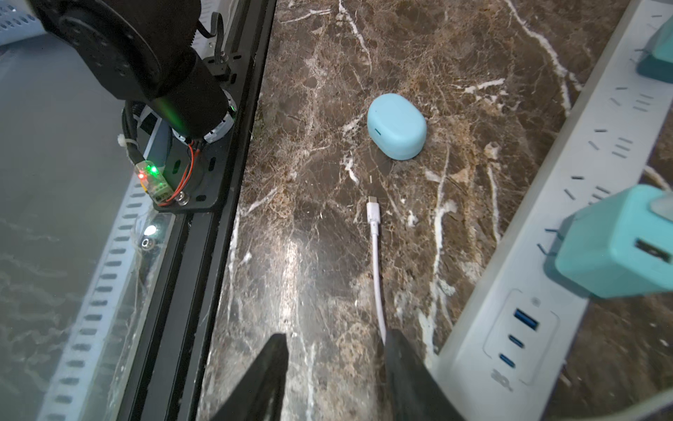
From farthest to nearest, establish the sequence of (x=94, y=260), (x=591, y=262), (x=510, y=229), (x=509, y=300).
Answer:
(x=94, y=260) → (x=510, y=229) → (x=509, y=300) → (x=591, y=262)

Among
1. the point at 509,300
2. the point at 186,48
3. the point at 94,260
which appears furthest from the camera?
the point at 94,260

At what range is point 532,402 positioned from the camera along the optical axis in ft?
0.387

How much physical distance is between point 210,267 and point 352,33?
0.297 metres

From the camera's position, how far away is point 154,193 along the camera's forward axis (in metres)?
0.215

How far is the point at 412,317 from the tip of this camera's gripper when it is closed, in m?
0.093

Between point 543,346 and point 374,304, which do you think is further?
point 374,304

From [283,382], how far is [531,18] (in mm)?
380

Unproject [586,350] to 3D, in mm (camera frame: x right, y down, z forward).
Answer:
(157, 82, 146)

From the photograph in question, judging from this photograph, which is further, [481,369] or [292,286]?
[292,286]

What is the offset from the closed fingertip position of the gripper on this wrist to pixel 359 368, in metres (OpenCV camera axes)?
(0.016, 0.052, 0.067)

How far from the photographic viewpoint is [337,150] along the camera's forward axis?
0.760 feet

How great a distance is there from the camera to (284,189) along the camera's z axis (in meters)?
0.226

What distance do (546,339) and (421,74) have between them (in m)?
0.234

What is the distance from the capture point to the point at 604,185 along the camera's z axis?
0.150 meters

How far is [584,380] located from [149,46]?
335 mm

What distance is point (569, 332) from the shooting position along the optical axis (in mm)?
126

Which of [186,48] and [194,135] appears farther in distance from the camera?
[194,135]

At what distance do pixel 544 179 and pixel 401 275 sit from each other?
4.60 inches

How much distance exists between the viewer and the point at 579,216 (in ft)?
0.422

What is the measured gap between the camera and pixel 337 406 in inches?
6.14

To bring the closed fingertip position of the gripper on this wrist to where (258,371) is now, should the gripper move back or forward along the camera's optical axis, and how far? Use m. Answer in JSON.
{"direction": "back", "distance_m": 0.024}

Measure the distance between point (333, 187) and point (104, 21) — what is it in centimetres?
18.0

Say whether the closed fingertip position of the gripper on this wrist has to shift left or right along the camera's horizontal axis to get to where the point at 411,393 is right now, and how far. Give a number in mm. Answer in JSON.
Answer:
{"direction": "right", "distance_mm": 20}

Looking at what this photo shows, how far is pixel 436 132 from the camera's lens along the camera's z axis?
8.69 inches

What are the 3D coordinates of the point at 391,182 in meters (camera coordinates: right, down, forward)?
(0.050, -0.022, 0.210)

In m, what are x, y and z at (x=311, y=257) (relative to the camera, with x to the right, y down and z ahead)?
(-0.020, 0.038, 0.196)
